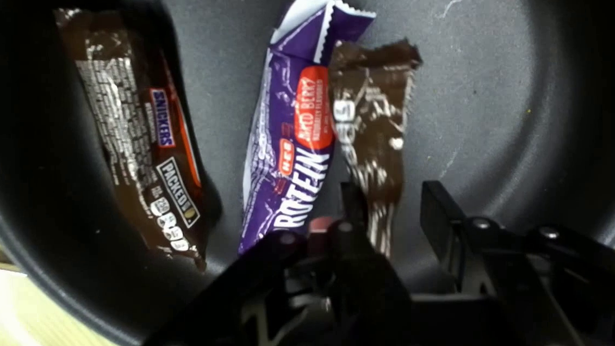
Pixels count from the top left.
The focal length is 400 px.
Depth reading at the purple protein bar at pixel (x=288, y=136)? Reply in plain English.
The camera sees the purple protein bar at pixel (x=288, y=136) at a depth of 17.8 cm.
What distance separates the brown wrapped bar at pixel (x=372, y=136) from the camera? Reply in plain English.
Along the camera's viewing axis, the brown wrapped bar at pixel (x=372, y=136) is 14.5 cm out.
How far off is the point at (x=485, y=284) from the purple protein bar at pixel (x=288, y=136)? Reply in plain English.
The direct distance between the purple protein bar at pixel (x=288, y=136) and the point at (x=485, y=284) works out to 10.5 cm.
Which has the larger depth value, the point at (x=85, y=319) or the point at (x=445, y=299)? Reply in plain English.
Seen from the camera, of the point at (x=85, y=319) and the point at (x=445, y=299) the further one is the point at (x=85, y=319).
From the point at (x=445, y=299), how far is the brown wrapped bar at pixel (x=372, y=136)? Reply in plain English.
The segment joining the point at (x=445, y=299) and the brown wrapped bar at pixel (x=372, y=136) has a length of 6.6 cm.
